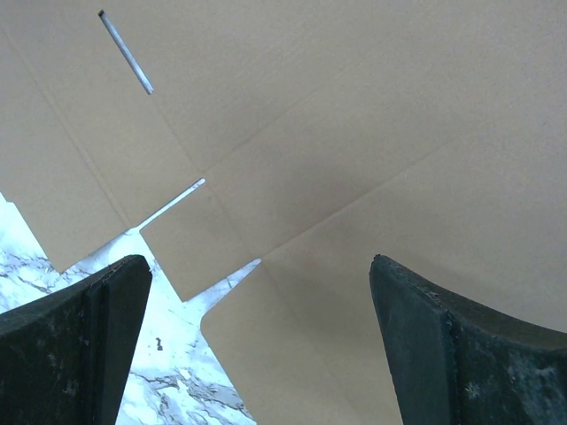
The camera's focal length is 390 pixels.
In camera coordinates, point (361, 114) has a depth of 20.3 centimetres.
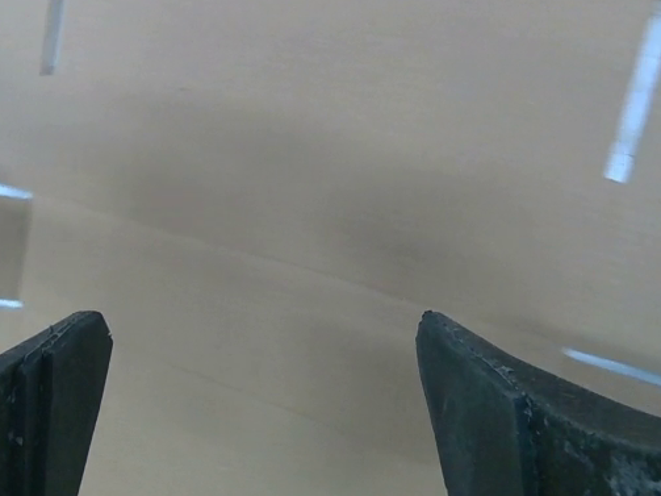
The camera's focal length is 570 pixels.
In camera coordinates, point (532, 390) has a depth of 9.3 centimetres.
